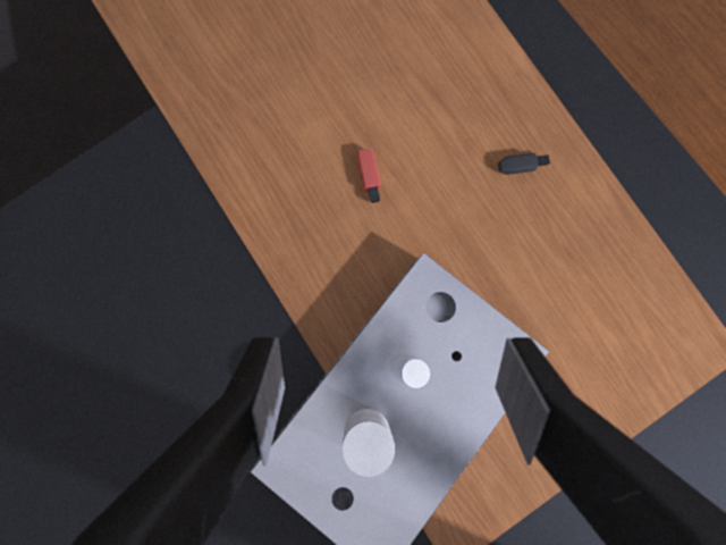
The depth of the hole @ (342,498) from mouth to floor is 1.1 inches.
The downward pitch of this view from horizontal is 84 deg.
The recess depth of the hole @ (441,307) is 1.0 inches.
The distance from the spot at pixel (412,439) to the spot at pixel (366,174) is 8.5 inches.
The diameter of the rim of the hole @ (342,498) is 0.6 inches.
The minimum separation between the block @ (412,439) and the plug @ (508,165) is 4.1 inches.
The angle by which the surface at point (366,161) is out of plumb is 89 deg.
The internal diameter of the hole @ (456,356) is 0.3 inches.
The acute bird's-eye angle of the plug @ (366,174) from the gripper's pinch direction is 78 deg.
